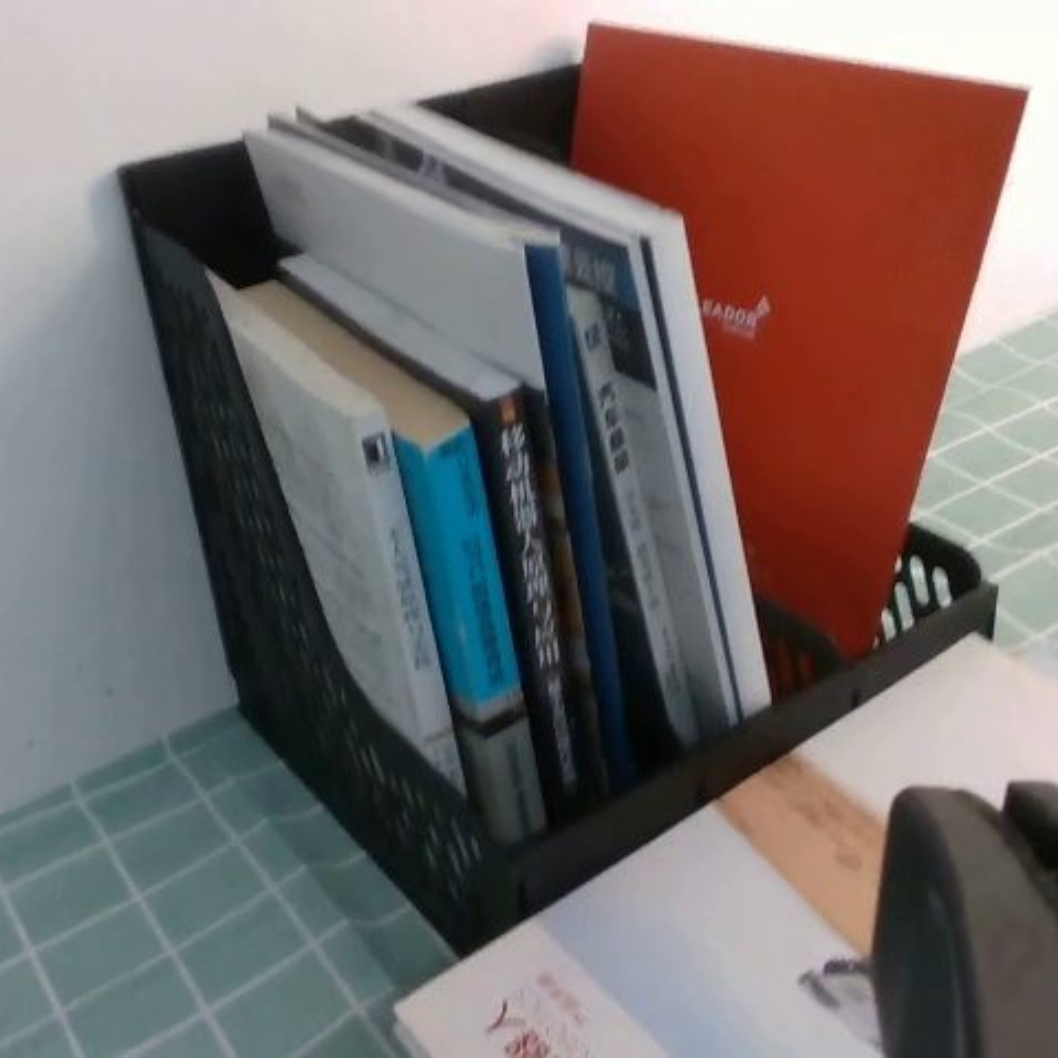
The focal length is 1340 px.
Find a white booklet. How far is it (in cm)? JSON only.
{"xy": [686, 948], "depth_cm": 44.2}
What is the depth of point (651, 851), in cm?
47.8
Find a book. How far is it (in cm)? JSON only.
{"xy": [325, 428], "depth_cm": 42.9}
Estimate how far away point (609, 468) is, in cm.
44.2
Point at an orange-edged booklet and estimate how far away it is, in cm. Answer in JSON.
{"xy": [834, 186], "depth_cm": 54.6}
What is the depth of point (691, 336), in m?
0.411
